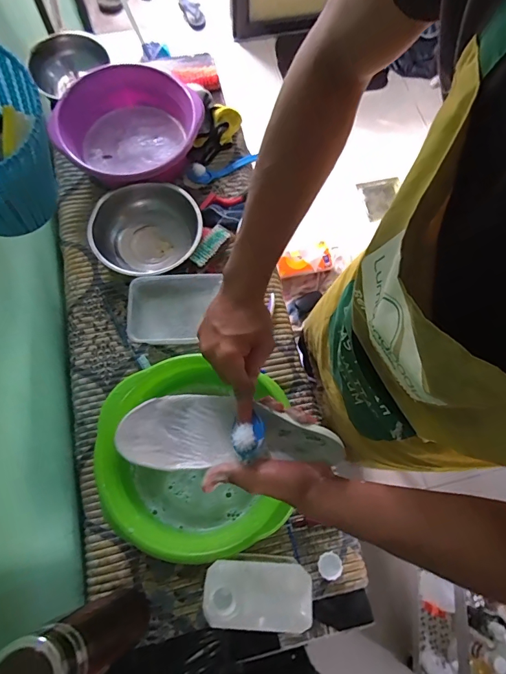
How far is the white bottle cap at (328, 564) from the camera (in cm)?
58.4
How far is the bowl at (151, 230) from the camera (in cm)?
74.1
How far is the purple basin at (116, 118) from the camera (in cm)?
78.3
